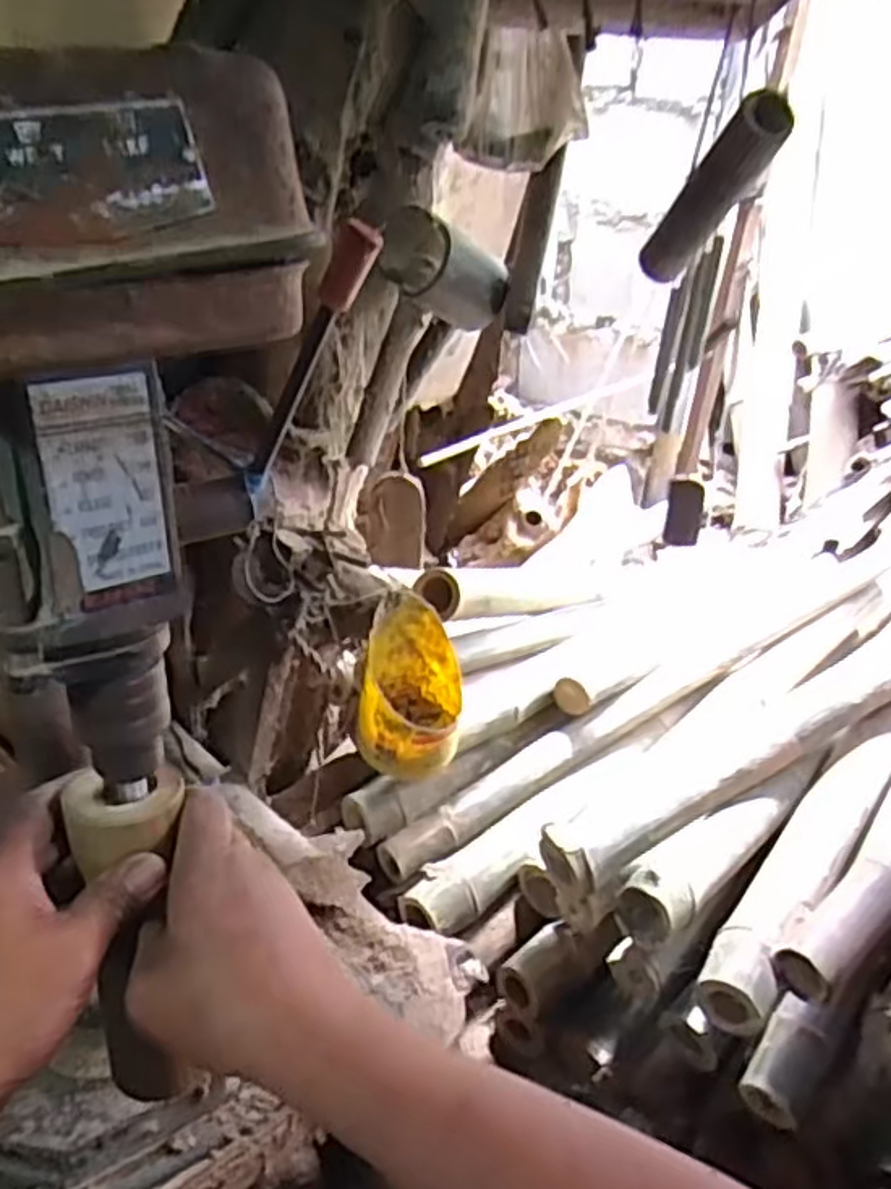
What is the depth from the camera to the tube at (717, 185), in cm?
66.0
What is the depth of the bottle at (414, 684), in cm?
80.1
